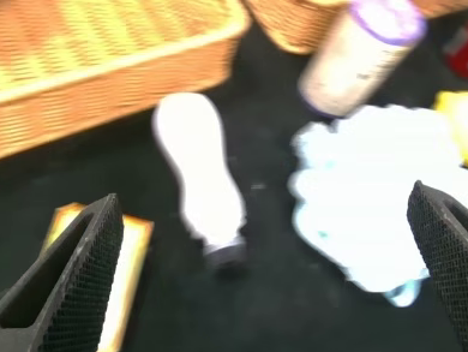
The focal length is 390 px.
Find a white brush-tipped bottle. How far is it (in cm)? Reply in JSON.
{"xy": [186, 118], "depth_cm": 31.5}
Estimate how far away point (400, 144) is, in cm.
28.9
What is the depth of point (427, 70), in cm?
48.2
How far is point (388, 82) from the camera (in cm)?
45.3
